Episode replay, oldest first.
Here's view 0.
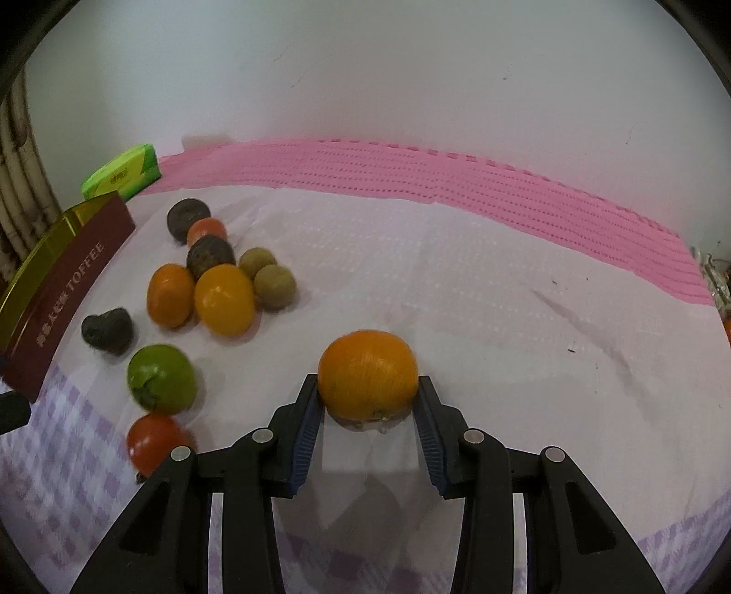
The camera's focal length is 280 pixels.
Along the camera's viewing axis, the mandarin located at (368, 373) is 9.8 cm out.
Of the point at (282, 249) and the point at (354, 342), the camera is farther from the point at (282, 249).
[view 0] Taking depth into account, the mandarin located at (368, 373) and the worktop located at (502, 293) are 11.7 cm apart.
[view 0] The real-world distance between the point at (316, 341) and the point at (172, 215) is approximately 17.3 cm.
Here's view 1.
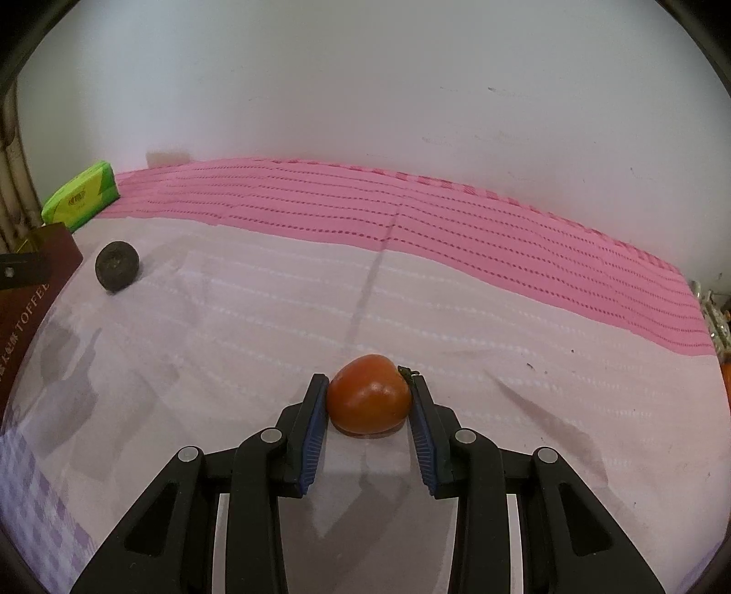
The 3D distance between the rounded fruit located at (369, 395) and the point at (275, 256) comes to 12.8 cm.
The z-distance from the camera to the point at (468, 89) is 20.4 cm.
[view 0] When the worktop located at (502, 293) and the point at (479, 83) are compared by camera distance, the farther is the point at (479, 83).
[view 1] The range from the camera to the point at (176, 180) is 28.5 cm.
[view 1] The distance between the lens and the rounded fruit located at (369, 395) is 10.2 cm.
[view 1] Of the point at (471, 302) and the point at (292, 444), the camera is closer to the point at (292, 444).
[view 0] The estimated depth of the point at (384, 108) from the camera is 29.4 cm.
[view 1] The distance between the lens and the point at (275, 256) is 18.8 cm.
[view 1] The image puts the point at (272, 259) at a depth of 18.6 cm.
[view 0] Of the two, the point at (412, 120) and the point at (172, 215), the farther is the point at (412, 120).
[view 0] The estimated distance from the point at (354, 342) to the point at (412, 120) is 32.5 cm.
